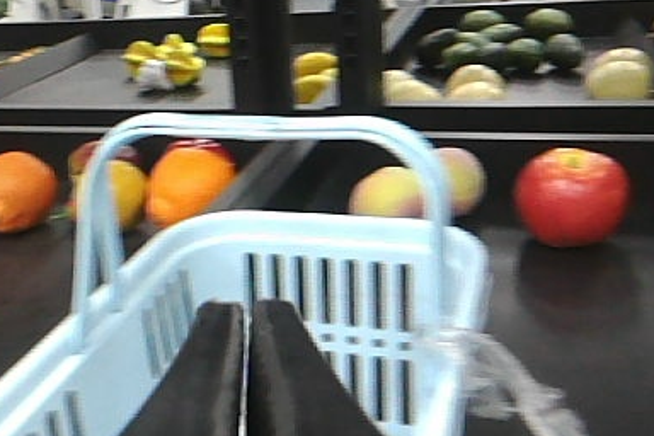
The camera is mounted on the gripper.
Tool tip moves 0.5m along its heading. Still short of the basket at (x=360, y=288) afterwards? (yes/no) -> no
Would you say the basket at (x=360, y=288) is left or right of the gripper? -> right
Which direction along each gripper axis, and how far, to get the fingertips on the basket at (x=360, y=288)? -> 0.076m right, 0.196m down, 0.356m forward
